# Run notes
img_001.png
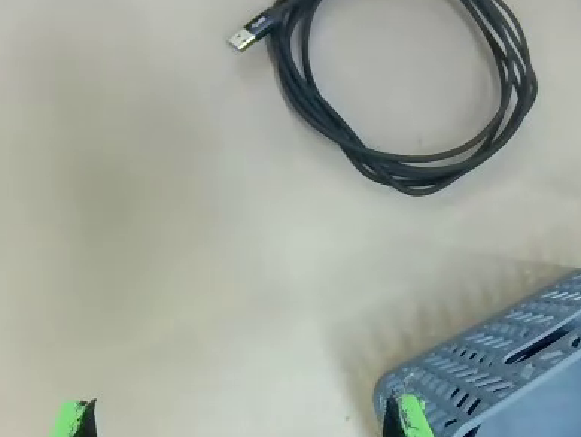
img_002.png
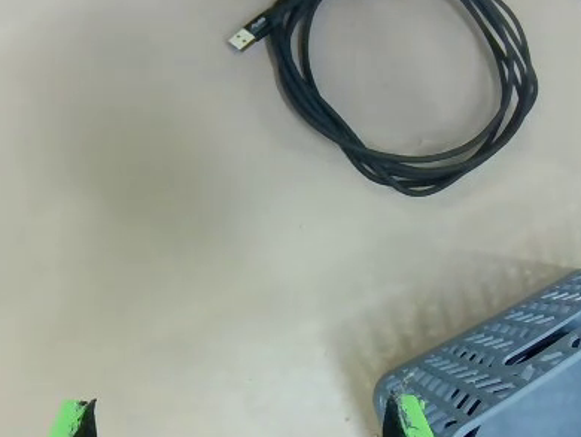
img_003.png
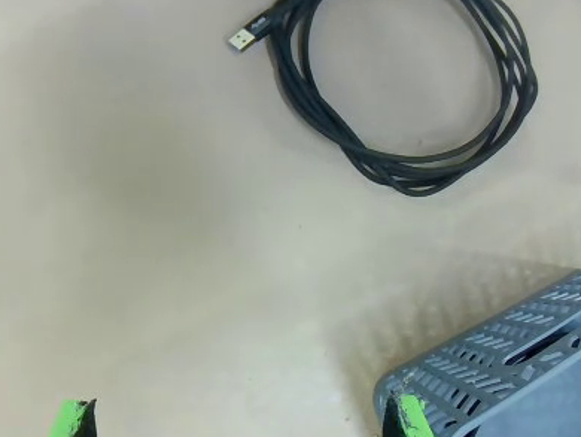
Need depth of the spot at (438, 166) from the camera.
0.354 meters.

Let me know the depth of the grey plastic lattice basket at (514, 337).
0.294 meters.

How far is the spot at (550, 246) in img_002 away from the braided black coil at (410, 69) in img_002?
0.163 meters.

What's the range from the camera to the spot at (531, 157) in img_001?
0.367 meters.

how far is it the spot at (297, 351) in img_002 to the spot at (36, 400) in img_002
0.171 meters.

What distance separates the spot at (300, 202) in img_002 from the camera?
0.335 meters.

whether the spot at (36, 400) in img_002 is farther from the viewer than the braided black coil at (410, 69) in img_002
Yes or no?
No.

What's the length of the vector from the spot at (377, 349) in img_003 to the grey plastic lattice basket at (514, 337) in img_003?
0.091 meters.

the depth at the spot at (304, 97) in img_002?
0.320 meters.

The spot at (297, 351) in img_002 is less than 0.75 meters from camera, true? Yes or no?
Yes.

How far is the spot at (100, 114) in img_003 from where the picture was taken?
0.315 meters.

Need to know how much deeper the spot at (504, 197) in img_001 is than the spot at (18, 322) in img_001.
0.060 meters.

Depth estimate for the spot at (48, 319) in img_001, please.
0.306 meters.

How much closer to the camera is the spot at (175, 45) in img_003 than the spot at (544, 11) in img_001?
0.051 meters.

